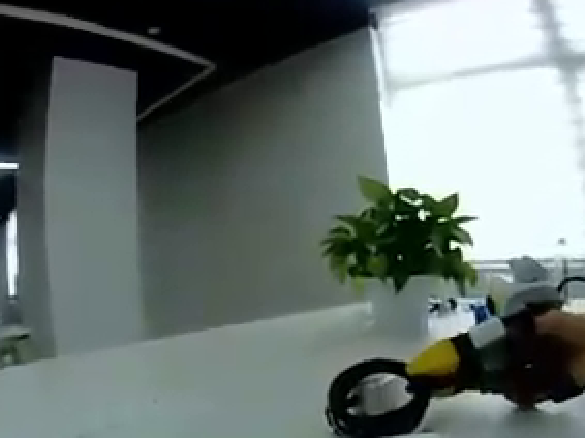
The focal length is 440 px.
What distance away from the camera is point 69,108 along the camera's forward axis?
104.93 inches

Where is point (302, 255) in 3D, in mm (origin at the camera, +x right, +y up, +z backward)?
(67, -235, -2848)

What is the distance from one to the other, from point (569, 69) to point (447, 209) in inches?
69.64

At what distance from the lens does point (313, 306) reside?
2.769 metres

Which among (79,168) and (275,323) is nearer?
(275,323)

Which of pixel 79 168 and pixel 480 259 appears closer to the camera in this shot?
pixel 480 259

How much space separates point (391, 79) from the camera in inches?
103.77

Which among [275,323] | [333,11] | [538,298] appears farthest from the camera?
[333,11]

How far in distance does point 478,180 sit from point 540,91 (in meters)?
0.651

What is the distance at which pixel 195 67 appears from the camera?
3365 millimetres

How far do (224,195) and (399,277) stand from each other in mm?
2522

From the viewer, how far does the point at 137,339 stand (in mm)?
2838

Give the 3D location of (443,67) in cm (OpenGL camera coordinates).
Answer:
(88.6, 95.8, -244.0)

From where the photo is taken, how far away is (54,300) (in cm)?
243.9

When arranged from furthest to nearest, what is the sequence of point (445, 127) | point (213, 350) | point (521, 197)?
1. point (445, 127)
2. point (521, 197)
3. point (213, 350)

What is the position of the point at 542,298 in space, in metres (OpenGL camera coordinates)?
(0.247, -0.066, -0.378)

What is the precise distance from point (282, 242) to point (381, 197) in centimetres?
193.7

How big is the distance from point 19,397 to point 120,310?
2.393 metres

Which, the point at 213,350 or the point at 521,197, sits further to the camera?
the point at 521,197

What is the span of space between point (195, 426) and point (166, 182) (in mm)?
3529

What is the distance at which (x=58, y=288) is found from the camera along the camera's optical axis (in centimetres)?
247.6

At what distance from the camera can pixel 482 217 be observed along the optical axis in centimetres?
227.0

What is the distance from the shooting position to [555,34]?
203.0 cm
